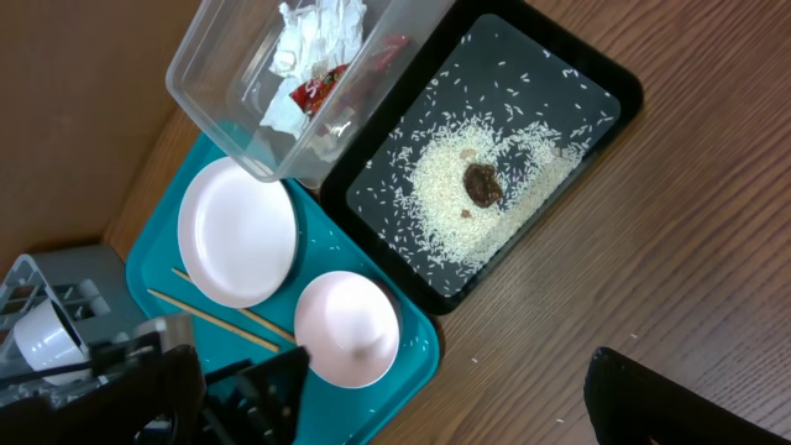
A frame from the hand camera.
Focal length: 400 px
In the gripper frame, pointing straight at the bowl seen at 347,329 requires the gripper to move down.
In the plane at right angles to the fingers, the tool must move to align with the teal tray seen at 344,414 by 5.8 centimetres left and 32.9 centimetres down.
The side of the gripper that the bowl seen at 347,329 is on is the left.
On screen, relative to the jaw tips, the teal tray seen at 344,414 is lower.
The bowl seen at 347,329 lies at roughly 45.6 centimetres from the camera.
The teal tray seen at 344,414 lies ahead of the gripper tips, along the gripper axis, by 25.9 centimetres.
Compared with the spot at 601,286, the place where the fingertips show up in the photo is lower.
